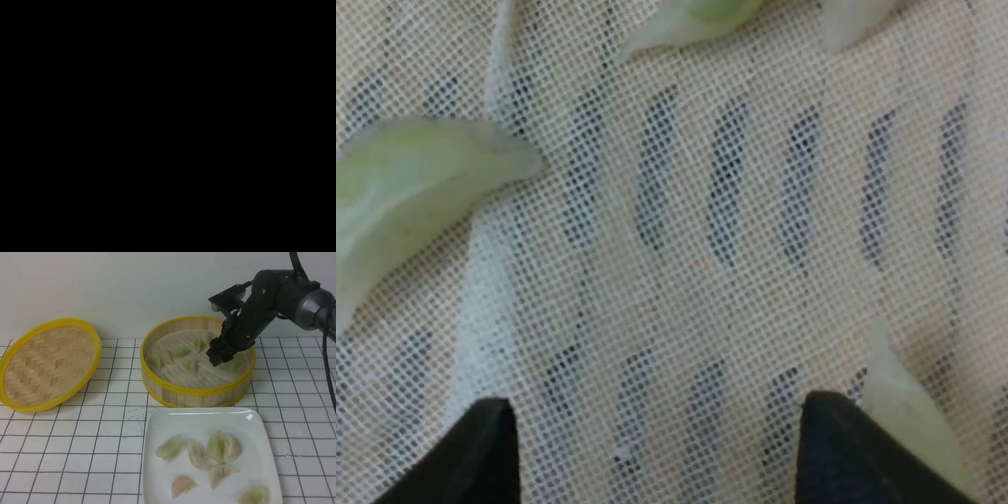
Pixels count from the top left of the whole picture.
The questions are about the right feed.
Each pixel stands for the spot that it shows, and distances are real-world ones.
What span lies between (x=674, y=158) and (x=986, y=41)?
63 mm

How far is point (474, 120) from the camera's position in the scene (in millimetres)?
148

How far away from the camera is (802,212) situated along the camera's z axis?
0.15 m

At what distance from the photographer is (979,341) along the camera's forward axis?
15.9 cm

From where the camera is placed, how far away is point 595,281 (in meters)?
0.15

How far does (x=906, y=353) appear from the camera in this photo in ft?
0.52

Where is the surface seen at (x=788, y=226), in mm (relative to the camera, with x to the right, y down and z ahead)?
(22, -5, 155)

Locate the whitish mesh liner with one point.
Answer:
(671, 287)

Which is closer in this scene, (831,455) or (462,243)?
(831,455)

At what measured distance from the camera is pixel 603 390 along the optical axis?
0.15 metres

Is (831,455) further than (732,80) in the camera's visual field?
No

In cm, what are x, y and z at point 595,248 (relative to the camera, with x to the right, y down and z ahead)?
(-1.5, -0.1, 15.2)

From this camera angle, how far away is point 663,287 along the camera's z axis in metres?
0.15

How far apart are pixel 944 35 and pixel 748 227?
5.2 centimetres

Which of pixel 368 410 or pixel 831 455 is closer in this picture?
pixel 831 455

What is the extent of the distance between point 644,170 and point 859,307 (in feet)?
0.16

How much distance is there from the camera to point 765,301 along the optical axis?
6.10 inches

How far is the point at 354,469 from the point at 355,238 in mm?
44
